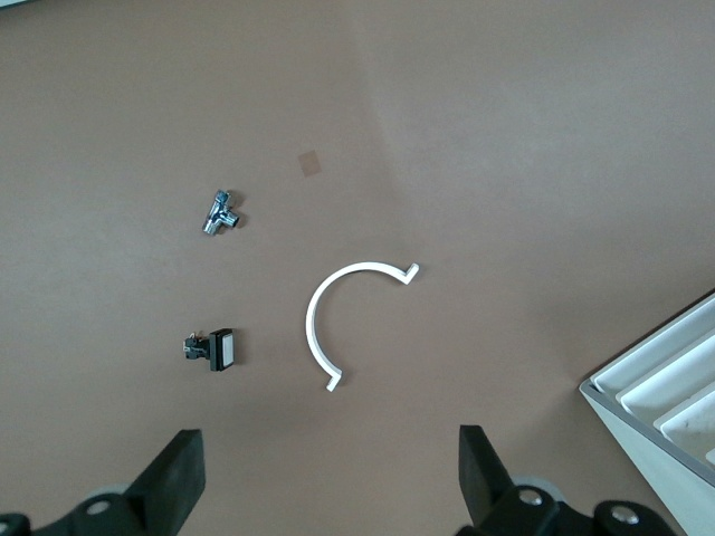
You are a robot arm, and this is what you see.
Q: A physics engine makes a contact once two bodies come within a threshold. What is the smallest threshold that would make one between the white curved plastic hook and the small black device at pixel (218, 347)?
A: about 3.9 inches
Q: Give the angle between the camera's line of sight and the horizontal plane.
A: about 86 degrees
